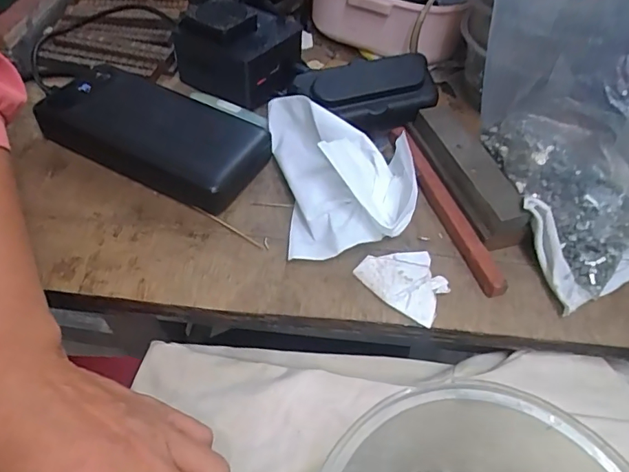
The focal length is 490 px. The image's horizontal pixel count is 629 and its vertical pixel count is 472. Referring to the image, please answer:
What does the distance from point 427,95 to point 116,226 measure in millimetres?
233

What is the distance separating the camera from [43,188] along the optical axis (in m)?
0.33

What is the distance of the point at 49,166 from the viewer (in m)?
0.34

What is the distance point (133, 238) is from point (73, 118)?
10.4 centimetres

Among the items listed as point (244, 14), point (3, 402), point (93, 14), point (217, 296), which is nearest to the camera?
point (3, 402)

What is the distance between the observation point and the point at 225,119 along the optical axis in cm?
35.1

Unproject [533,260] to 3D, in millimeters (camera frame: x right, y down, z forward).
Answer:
(140, 16, 312)

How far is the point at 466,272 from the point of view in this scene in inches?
11.92

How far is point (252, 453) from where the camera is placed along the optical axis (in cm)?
24.8

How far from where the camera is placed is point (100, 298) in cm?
28.2

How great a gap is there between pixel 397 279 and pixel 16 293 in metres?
0.20

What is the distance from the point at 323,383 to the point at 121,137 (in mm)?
206

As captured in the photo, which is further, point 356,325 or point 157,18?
point 157,18

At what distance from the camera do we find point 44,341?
23.2 cm

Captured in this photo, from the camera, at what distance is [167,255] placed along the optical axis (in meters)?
0.30

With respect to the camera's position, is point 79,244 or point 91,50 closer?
point 79,244

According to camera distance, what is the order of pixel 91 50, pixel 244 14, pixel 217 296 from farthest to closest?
pixel 91 50 > pixel 244 14 > pixel 217 296

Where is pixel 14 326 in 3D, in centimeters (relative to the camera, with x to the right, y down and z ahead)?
(-13.8, 4.2, 22.5)

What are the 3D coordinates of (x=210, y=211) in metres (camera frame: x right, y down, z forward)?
(-0.067, -0.016, 0.319)

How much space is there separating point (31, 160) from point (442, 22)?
13.01 inches

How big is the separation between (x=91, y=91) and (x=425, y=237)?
10.17 inches

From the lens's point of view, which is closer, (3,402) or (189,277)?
(3,402)

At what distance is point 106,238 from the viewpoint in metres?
0.30
